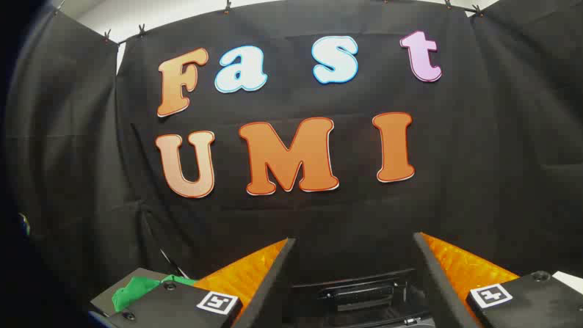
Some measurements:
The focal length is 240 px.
Where along the depth axis is the spot at (x=266, y=114), counting from the camera? No need to be exact. Answer: approximately 91 cm
Could you estimate how far the spot at (x=402, y=232) is from the camera? No need to be exact. Answer: approximately 88 cm
For the log: distance between the spot at (x=266, y=114) and the spot at (x=446, y=116)? No need to be exact. Answer: approximately 77 cm
What is the true 3D distance from the spot at (x=444, y=112) to the spot at (x=402, y=232)? No need to be exact. Answer: approximately 64 cm
Need depth of the spot at (x=444, y=112) from the camera. No need to be exact. Answer: approximately 85 cm
Report the depth value at the spot at (x=343, y=197). No need to be exact. Answer: approximately 89 cm
what's the real distance the spot at (x=250, y=112) to the spot at (x=343, y=197)
No need to be exact. Answer: approximately 52 cm
depth from camera for the spot at (x=250, y=112)
No need to be exact. Answer: approximately 91 cm
